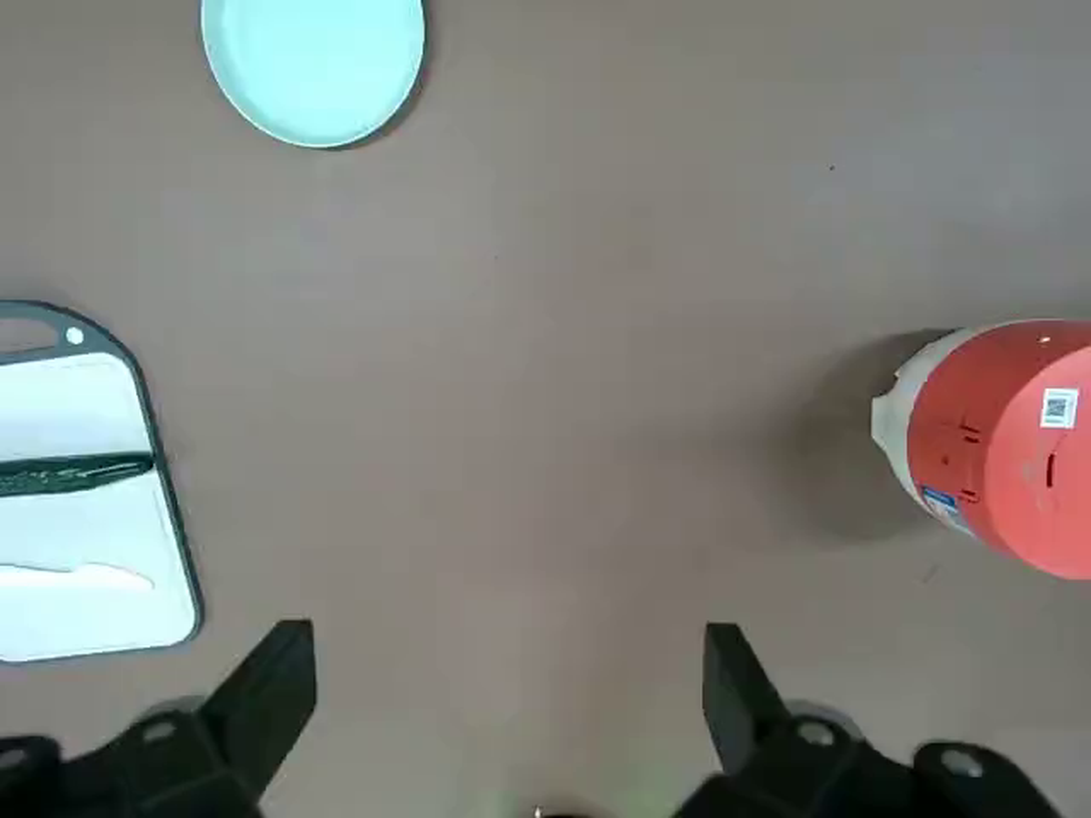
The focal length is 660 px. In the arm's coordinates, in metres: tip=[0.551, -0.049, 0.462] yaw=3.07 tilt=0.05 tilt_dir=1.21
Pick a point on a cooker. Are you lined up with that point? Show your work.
Cooker: at (1004, 447)
Going straight down, the gripper lands at: (555, 384)
Error right in the picture ≈ 0.299 m
Error up in the picture ≈ -0.020 m
Picture right, in the arm's axes = (cos(yaw), sin(yaw)) = (cos(3.07), sin(3.07)) = (-0.997, 0.072)
Picture up, in the arm's axes = (-sin(yaw), cos(yaw)) = (-0.072, -0.997)
Move = error right × picture right + error up × picture up = 0.299 × (-0.997, 0.072) + (-0.020) × (-0.072, -0.997) = (-0.297, 0.041) m
Goal = tip + move = (0.551, -0.049) + (-0.297, 0.041) = (0.254, -0.008) m
Distance to move = √((-0.297)² + 0.041²) = 0.300 m
Lined up (within 0.02 m)? 0.300 ≥ 0.02, so no
